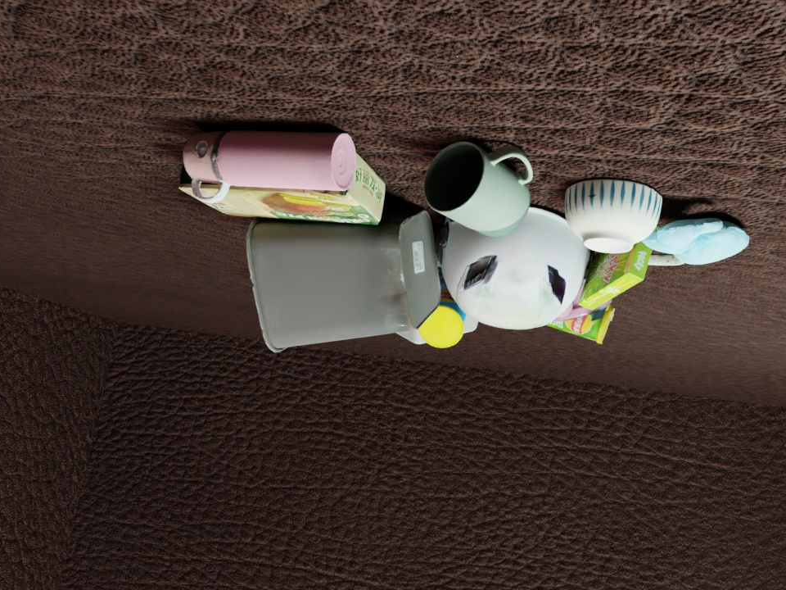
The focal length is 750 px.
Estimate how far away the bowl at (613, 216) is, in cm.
91.1
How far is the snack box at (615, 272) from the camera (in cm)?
104.7
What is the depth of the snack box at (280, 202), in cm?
96.7
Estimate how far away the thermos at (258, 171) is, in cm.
87.1
